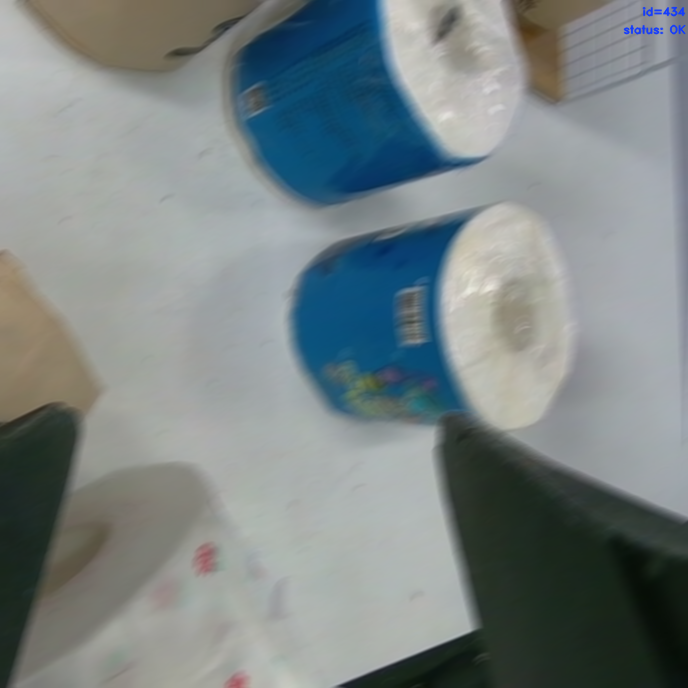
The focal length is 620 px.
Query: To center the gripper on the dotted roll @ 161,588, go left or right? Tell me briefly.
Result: Left for the dotted roll @ 161,588.
